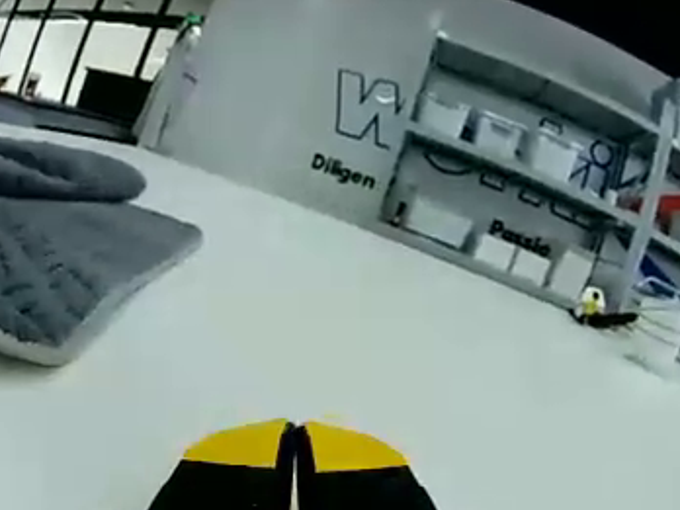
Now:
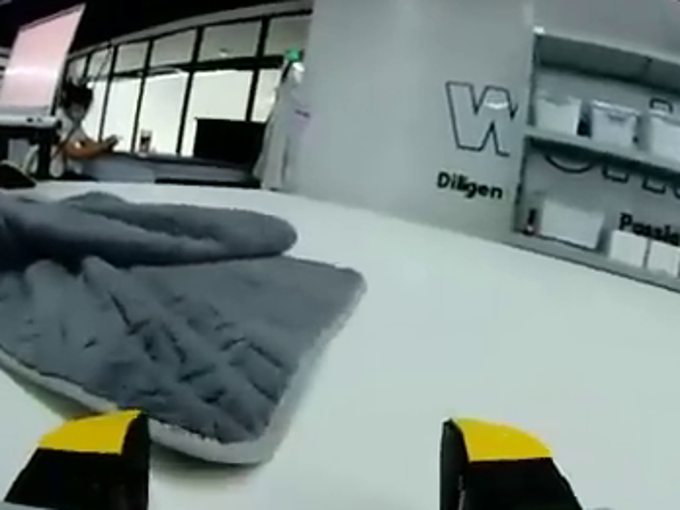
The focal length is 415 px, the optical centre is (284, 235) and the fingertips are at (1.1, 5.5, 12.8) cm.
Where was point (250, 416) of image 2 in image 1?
[54, 327]
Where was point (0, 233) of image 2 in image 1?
out of view
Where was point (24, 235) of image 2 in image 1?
out of view
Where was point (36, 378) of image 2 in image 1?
out of view
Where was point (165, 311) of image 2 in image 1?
[4, 235]
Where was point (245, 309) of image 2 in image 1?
[74, 242]
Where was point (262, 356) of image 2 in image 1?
[77, 281]
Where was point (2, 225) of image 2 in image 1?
out of view
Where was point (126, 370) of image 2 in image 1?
out of view
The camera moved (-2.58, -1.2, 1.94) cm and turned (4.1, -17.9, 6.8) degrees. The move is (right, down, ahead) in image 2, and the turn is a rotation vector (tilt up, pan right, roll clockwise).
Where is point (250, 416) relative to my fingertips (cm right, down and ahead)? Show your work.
Same point in image 1: (54, 327)
Lens distortion: large, but it has little effect on this depth
With the camera's turn undone = (54, 327) rotated by (-4.1, 17.9, -6.8) degrees = (212, 364)
Shift in y = 364 - 416 = -52 px
Pixels from centre = 364 - 235 = 129 px
Depth = (focal length * move down - pixels from centre * move ahead) / shift = (415 * (-1.2) - 129 * 1.94) / (-52) = (-498 - 250.26) / (-52) = -748.26 / (-52) = 14.4 cm
Right of the camera ≈ -1.3 cm
Down from the camera ≈ 6.8 cm
From the fingertips = (right, down, depth) - fingertips = (-1.3, 6.8, 14.4) - (1.1, 5.5, 12.8) = (-2.4, 1.3, 1.6) cm
Between the fingers? no
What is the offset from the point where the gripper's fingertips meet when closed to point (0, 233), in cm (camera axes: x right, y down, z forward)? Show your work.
Same point in image 1: out of view, so can't triangulate
Depth ≈ 23.0 cm
Right of the camera ≈ -18.9 cm
Down from the camera ≈ -0.2 cm
From the fingertips = (right, down, depth) - fingertips = (-18.9, -0.2, 23.0) - (1.1, 5.5, 12.8) = (-20.0, -5.7, 10.2) cm
Between the fingers? no
